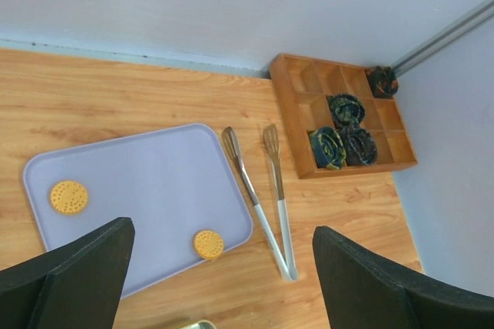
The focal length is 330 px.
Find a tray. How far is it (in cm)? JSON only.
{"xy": [155, 176], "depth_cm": 52.0}
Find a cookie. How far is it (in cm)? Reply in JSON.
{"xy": [69, 195], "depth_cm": 44.7}
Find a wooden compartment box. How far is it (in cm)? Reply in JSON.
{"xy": [309, 80], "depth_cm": 73.9}
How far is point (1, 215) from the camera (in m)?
0.412
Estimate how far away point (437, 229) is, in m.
0.791
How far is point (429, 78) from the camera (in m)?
0.776
